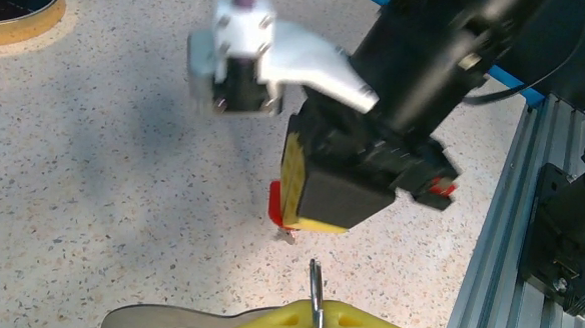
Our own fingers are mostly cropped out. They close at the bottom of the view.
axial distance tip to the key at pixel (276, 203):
15 centimetres
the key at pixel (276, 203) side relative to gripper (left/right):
left
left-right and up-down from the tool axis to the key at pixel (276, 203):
left: 3 centimetres, then down: 6 centimetres
